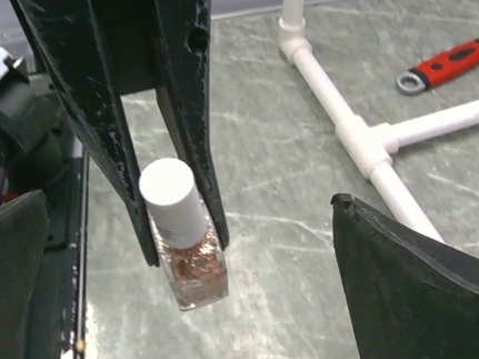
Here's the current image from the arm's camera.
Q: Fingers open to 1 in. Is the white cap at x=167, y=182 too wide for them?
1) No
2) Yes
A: 1)
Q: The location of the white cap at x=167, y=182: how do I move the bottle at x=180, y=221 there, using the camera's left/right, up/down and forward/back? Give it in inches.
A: Left: 0.1 in, then up: 0.5 in, then back: 0.2 in.
